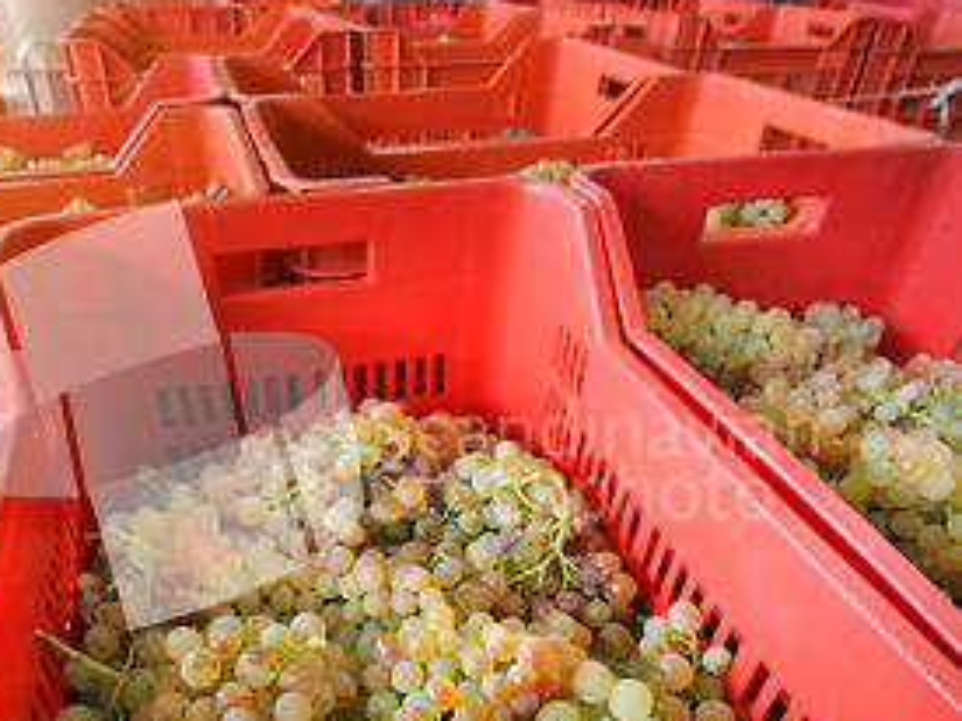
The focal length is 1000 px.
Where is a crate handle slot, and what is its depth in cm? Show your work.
Pixel: (750, 229)
Opposite edges: (704, 229), (823, 208)
Span in the image = sqrt((823 - 704)^2 + (229 - 208)^2) = 121 px
Actual span: about 7.6 cm
Depth = focal length * actual span / span in the image = 1000 * 7.6 / 121 = 62.8 cm
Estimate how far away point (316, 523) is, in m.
0.50
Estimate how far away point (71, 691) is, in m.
0.43
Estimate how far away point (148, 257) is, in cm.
51.8
